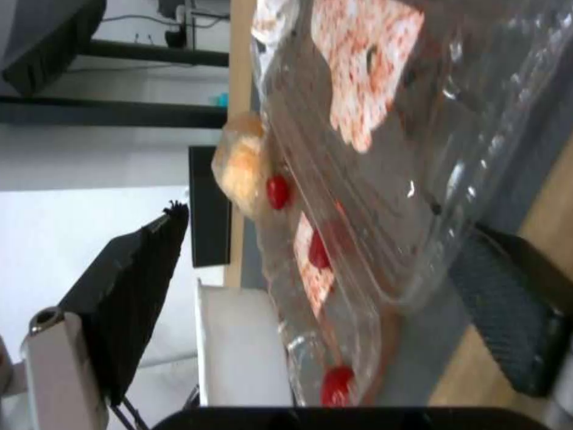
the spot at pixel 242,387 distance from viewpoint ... 11.0 inches.
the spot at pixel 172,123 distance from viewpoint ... 32.7 inches.
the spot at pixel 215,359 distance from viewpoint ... 11.1 inches.
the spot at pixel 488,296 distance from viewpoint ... 3.6 inches.
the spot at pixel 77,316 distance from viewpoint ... 2.7 inches.
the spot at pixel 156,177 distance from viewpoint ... 30.6 inches.
